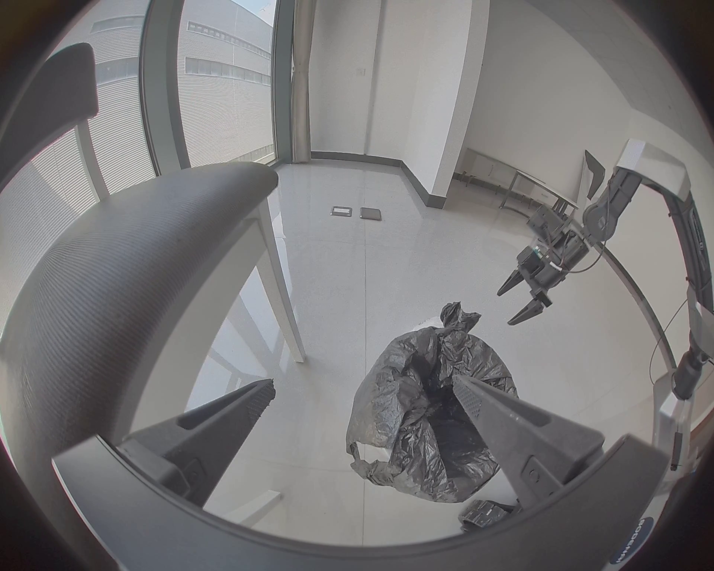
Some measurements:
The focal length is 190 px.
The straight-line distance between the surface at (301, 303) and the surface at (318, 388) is 11 inches.
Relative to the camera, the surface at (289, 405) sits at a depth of 16 inches.
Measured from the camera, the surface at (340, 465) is 13 inches away.
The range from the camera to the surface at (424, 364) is 11 inches.
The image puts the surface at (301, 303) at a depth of 25 inches.
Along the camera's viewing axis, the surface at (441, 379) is 10 inches out.
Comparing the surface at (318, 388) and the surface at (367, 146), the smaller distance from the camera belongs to the surface at (318, 388).
